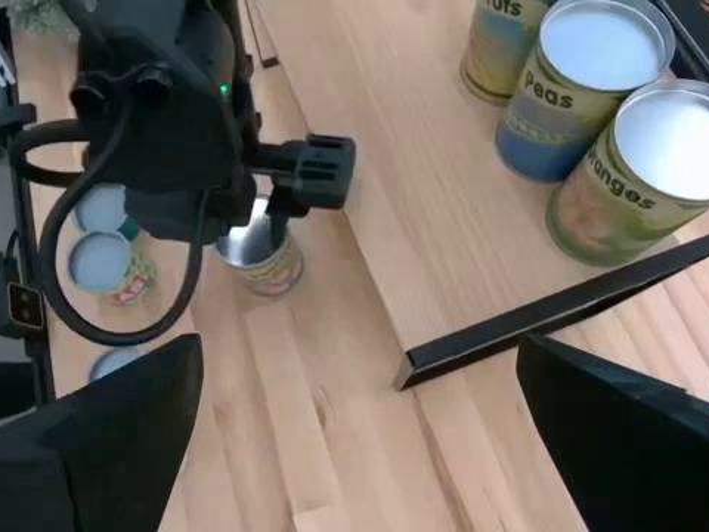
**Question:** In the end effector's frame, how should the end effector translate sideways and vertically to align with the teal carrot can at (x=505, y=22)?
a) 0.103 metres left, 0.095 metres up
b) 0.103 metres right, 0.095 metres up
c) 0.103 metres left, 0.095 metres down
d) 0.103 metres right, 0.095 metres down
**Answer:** b) 0.103 metres right, 0.095 metres up

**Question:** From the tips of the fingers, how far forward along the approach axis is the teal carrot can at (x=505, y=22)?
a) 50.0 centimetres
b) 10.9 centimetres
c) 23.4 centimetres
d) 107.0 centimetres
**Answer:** c) 23.4 centimetres

